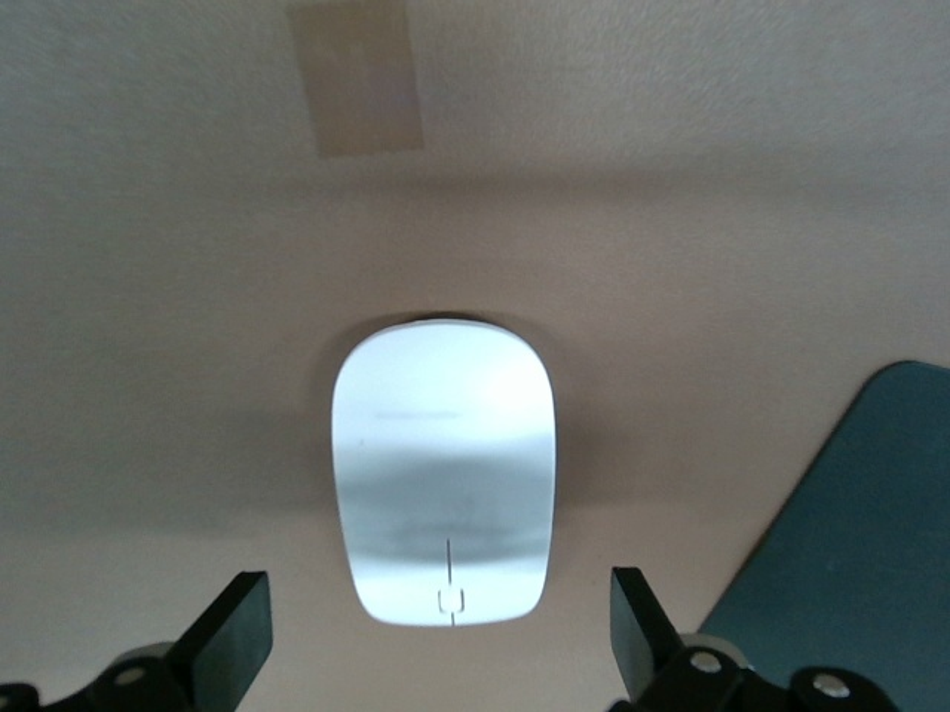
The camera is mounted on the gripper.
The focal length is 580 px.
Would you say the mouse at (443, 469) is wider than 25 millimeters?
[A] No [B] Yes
B
